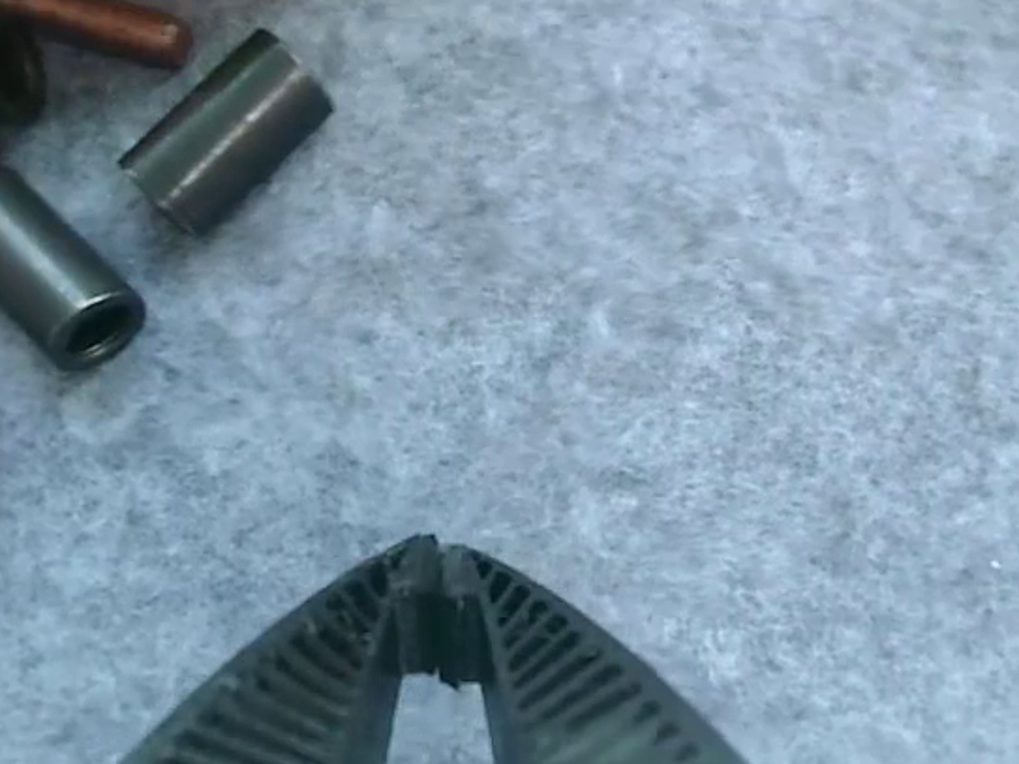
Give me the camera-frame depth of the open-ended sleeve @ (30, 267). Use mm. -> Roughly 138 mm.
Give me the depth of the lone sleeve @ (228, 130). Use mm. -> Roughly 141 mm.
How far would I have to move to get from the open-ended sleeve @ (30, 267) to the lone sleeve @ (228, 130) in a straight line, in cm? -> About 3.9 cm apart.
